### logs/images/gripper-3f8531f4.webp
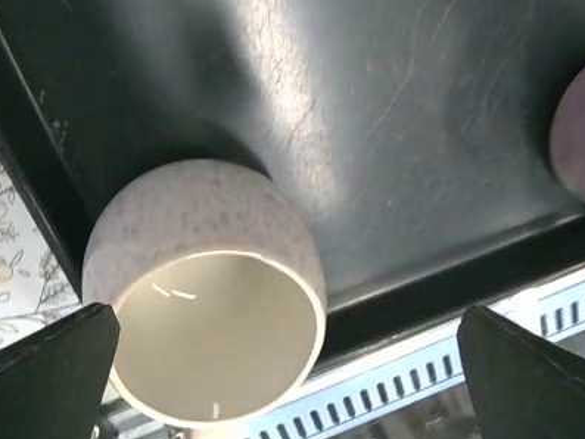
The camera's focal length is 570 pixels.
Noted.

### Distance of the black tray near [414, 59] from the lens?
about 26.5 cm

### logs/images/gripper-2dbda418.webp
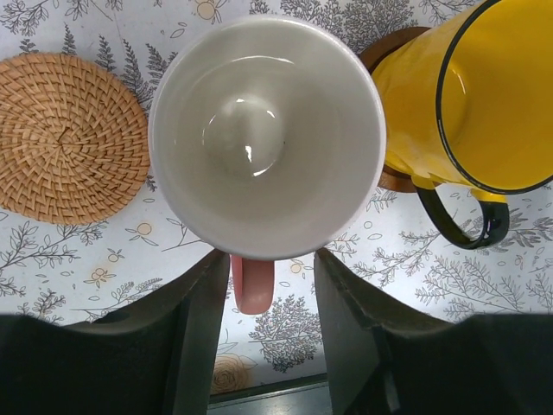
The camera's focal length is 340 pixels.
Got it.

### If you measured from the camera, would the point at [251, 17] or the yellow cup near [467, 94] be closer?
the point at [251, 17]

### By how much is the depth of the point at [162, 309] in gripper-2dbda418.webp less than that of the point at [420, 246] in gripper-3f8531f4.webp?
22.7 cm

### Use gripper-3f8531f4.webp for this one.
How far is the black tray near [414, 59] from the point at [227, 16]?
about 8.7 cm

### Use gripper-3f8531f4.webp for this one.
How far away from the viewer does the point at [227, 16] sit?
about 23.9 cm

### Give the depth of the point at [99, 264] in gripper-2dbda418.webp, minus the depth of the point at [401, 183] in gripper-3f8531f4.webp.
-7.4 cm

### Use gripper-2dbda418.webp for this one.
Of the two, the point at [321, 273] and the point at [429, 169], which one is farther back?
the point at [429, 169]

